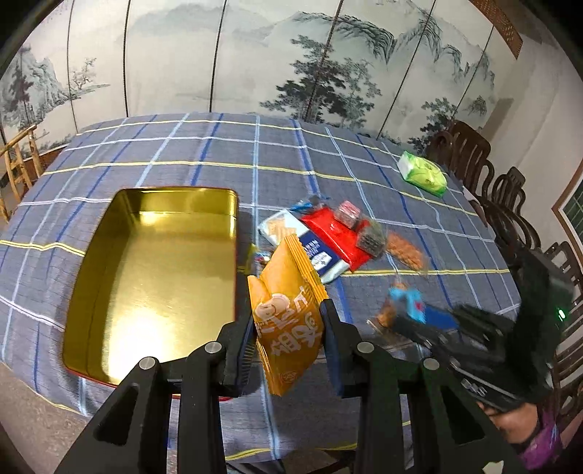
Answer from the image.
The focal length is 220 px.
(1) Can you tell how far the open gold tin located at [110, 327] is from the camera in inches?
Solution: 7.0 inches
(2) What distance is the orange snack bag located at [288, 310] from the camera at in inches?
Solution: 3.6 inches
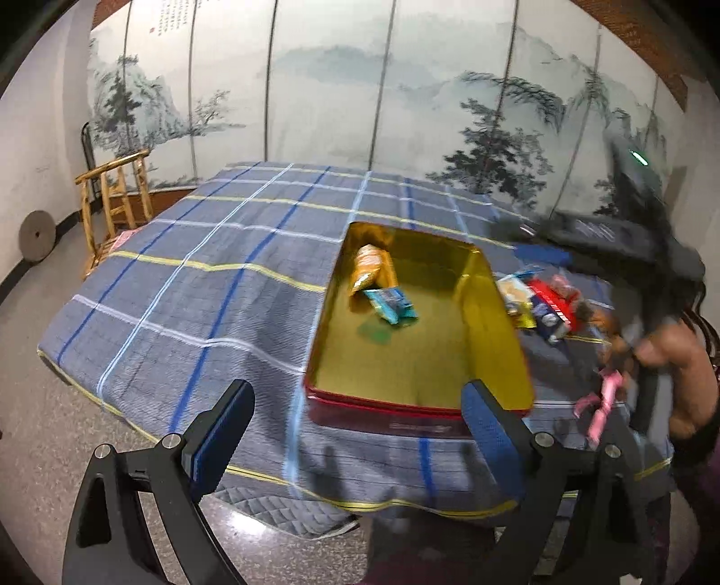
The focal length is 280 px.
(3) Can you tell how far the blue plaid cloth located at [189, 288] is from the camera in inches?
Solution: 11.3 inches
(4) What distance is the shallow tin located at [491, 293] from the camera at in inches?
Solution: 11.1 inches
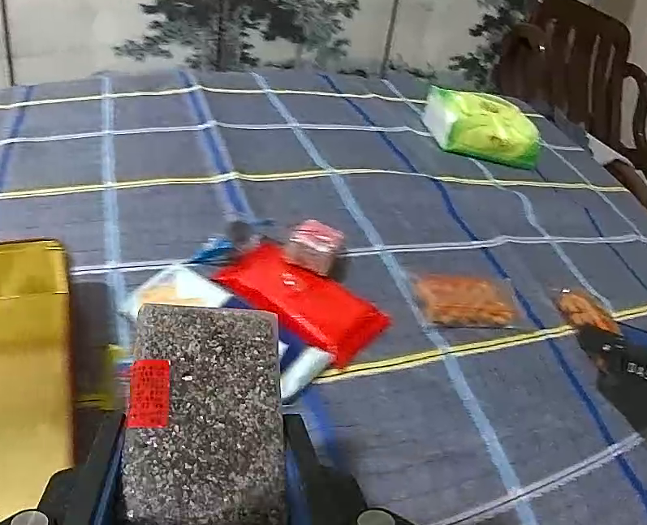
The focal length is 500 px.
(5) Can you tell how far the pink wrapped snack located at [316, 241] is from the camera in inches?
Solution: 13.3 inches
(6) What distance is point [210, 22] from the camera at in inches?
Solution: 41.4 inches
